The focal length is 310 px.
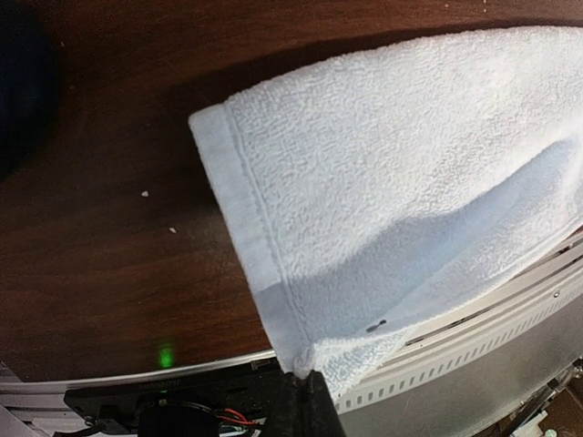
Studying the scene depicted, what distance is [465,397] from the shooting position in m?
0.34

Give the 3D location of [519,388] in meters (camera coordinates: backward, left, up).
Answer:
(-0.432, -0.428, -0.311)

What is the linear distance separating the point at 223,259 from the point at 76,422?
25.5cm

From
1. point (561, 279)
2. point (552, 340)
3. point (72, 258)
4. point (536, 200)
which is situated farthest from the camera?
point (552, 340)

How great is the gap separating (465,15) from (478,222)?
0.383ft

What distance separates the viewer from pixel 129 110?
109 millimetres

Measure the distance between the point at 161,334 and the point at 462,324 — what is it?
0.24 metres

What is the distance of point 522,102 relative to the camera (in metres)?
0.14

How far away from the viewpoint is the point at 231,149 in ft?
0.37

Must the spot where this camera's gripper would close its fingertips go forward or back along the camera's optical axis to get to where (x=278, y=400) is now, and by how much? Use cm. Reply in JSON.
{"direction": "back", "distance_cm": 1.9}

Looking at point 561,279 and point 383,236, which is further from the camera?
point 561,279

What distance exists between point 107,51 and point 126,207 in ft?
0.23

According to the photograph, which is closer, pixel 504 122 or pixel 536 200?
pixel 504 122

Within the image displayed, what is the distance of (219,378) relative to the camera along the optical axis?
19.2cm

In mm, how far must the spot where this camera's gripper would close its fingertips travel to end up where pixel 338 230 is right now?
69

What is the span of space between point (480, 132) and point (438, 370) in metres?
0.24

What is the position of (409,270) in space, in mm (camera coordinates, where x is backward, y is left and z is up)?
(-158, -60, -23)

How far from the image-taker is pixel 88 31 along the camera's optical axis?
0.09 metres

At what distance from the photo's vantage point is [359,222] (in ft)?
0.45

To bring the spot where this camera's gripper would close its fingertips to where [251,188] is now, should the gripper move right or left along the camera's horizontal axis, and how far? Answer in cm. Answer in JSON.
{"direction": "left", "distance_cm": 2.0}

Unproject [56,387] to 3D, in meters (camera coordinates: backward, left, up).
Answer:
(-0.177, 0.203, -0.134)

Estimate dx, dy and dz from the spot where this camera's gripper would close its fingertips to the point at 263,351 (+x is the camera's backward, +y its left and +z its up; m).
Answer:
(-0.102, 0.025, -0.031)

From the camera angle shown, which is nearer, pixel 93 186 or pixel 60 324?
pixel 93 186

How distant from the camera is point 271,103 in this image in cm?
11.2

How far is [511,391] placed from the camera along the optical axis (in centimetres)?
42.1

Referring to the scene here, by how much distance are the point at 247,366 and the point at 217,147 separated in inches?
6.00

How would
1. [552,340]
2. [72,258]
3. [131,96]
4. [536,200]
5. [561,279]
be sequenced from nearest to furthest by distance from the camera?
[131,96]
[72,258]
[536,200]
[561,279]
[552,340]
